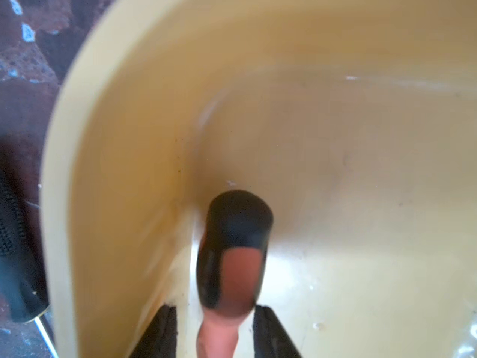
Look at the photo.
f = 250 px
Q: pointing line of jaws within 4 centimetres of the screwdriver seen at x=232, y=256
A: Yes
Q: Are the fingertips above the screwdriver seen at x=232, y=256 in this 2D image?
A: No
